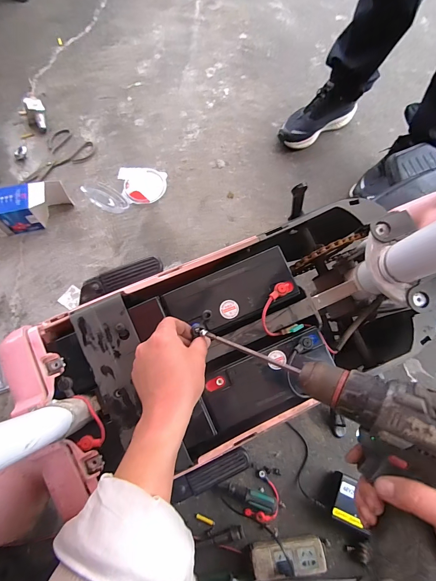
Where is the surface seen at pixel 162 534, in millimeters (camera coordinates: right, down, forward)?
(-46, 203, 219)

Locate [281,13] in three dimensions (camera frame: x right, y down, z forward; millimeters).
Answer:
(222, -996, 1256)

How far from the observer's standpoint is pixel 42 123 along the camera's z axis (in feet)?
3.15

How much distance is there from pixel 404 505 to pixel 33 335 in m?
0.41

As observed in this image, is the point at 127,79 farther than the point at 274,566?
Yes

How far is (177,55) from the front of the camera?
3.727ft

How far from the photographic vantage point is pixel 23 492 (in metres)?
0.35

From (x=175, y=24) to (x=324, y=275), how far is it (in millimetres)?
1234

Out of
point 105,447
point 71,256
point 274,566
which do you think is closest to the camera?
point 105,447

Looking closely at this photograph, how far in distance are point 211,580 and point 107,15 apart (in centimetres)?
175.4

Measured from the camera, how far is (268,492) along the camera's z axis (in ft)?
1.78

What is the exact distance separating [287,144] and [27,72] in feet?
2.96

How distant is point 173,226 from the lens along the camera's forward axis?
2.672 feet

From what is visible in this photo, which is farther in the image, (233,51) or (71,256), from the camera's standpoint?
(233,51)

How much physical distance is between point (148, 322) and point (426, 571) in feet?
1.16

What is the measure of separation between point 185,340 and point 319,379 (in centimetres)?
16.4

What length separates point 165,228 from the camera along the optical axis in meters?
0.81

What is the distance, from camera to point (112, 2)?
1269 mm

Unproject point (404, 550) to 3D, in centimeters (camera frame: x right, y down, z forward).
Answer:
(15.5, 21.9, 23.0)

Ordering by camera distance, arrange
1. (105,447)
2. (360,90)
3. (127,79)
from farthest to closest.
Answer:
(127,79), (360,90), (105,447)

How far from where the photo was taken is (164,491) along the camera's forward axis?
25.0cm

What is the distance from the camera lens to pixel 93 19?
122.8 cm

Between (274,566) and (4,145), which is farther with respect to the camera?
(4,145)
